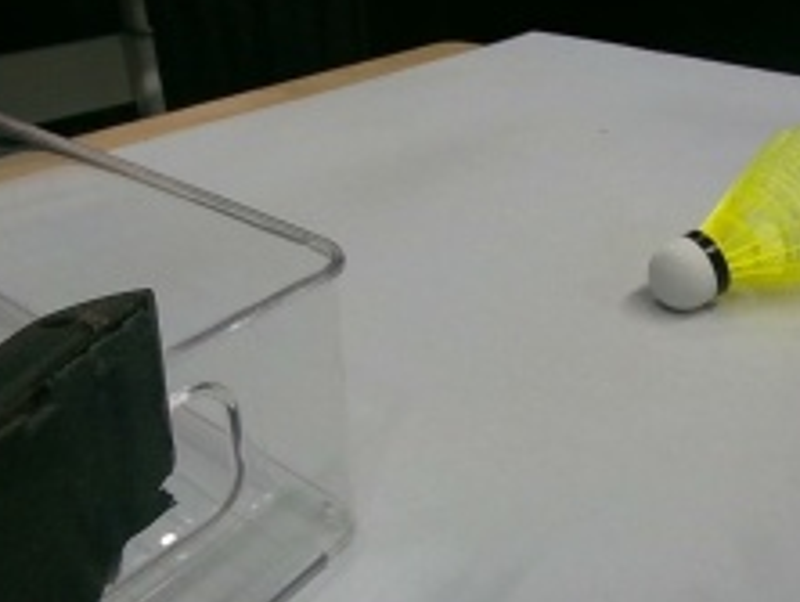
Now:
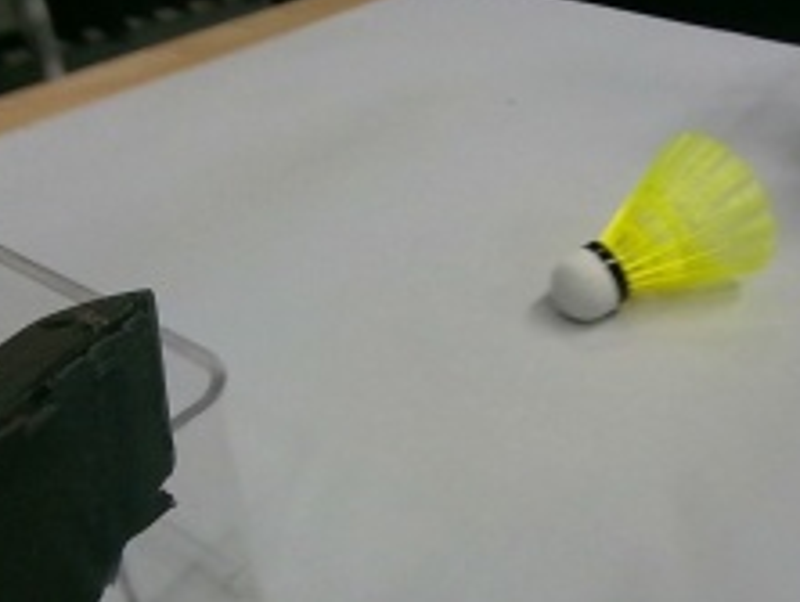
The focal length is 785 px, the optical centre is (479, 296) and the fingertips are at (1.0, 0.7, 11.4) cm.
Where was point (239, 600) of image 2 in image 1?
[332, 528]
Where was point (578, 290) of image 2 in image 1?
[677, 277]
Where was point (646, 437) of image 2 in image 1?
[748, 416]
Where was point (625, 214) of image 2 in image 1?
[725, 205]
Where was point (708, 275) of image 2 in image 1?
out of view
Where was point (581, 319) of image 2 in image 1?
[679, 308]
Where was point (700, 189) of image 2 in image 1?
out of view
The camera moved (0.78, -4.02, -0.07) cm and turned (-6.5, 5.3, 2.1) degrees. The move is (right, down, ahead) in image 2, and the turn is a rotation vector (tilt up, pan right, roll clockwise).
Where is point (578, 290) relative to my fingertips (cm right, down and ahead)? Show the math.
Same point in image 1: (677, 277)
Lens distortion: small
With the camera's turn undone = (677, 277) rotated by (6.5, -5.3, -2.1) degrees = (600, 183)
Shift in y = 183 − 290 = -107 px
Pixels from centre = 183 − 296 = -113 px
Depth = (focal length × move down − pixels from centre × move ahead) ÷ shift = (785 × (-4.02) − (-113) × (-0.07)) ÷ (-107) = (-3155.7 − 7.91) ÷ (-107) = -3163.61 ÷ (-107) = 29.6 cm
Right of the camera = (x − centre x) × depth ÷ focal length = (578 − 479) × 29.6 ÷ 785 = 3.7 cm
Down from the camera = (y − centre y) × depth ÷ focal length = (290 − 296) × 29.6 ÷ 785 = -0.2 cm
Offset = (right, down, depth) − fingertips = (3.7, -0.2, 29.6) − (1.0, 0.7, 11.4) = (2.7, -0.9, 18.2) cm
Between the fingers? no
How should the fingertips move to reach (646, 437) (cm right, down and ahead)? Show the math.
Same point in image 1: (748, 416)
Lens distortion: small
With the camera's turn undone = (748, 416) rotated by (6.5, -5.3, -2.1) degrees = (669, 316)
Shift in y = 316 − 437 = -121 px
Pixels from centre = 316 − 296 = 20 px
Depth = (focal length × move down − pixels from centre × move ahead) ÷ shift = (785 × (-4.02) − 20 × (-0.07)) ÷ (-121) = (-3155.7 − (-1.4)) ÷ (-121) = -3154.3 ÷ (-121) = 26.1 cm
Right of the camera = (x − centre x) × depth ÷ focal length = (646 − 479) × 26.1 ÷ 785 = 5.6 cm
Down from the camera = (y − centre y) × depth ÷ focal length = (437 − 296) × 26.1 ÷ 785 = 4.7 cm
Offset = (right, down, depth) − fingertips = (5.6, 4.7, 26.1) − (1.0, 0.7, 11.4) = (4.6, 4.0, 14.7) cm
Between the fingers? no
